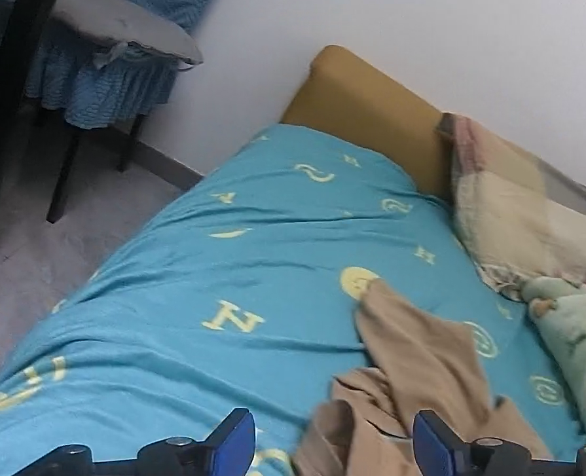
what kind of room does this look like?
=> a bedroom
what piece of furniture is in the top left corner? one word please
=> chair
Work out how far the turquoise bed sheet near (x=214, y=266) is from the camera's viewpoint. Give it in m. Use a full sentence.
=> The distance between the lens and the turquoise bed sheet near (x=214, y=266) is 0.475 m.
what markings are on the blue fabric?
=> it has pale yellow letters and shapes printed on it.
